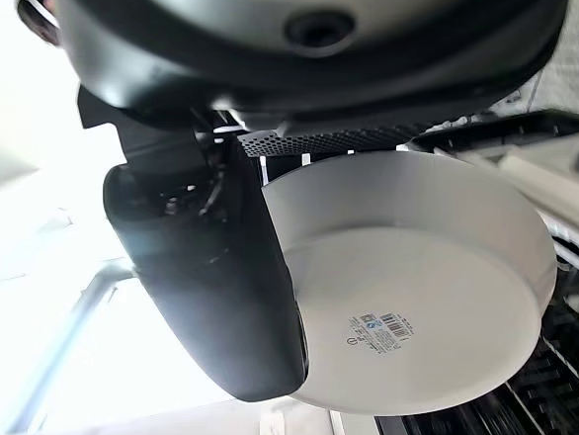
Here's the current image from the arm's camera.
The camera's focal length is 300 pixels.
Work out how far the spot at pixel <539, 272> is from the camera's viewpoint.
approx. 11.7 centimetres
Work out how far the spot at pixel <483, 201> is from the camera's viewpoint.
approx. 11.9 centimetres
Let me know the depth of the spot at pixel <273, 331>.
approx. 7.7 centimetres
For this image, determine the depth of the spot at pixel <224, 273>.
approx. 6.4 centimetres
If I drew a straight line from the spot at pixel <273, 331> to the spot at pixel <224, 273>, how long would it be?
approx. 2.4 centimetres
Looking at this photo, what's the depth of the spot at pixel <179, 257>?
approx. 6.0 centimetres
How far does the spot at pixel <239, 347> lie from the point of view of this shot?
approx. 7.7 centimetres
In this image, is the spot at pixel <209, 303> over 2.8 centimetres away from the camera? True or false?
true
